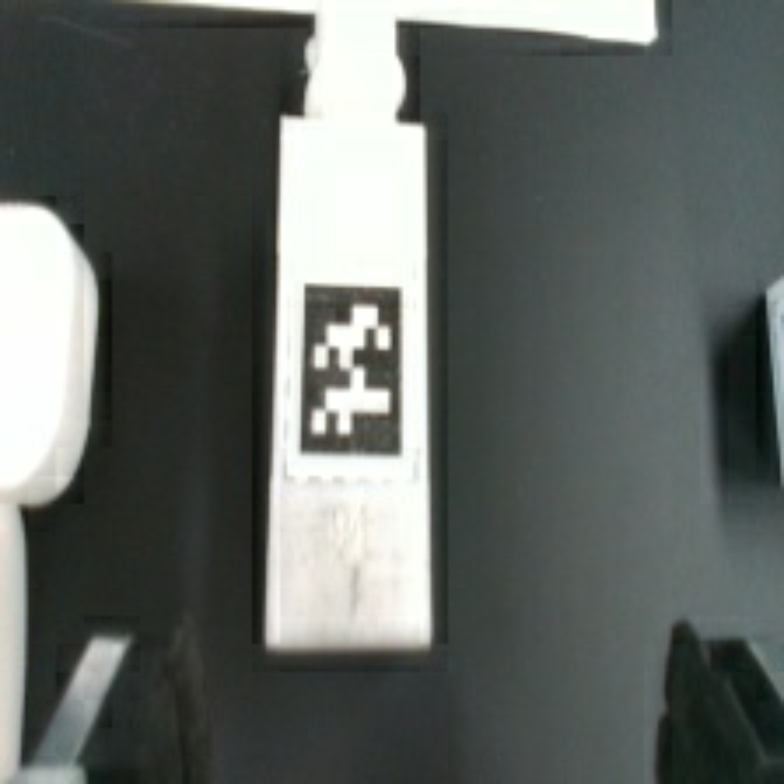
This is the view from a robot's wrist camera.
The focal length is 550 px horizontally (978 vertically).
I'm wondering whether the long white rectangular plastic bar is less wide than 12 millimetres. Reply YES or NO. NO
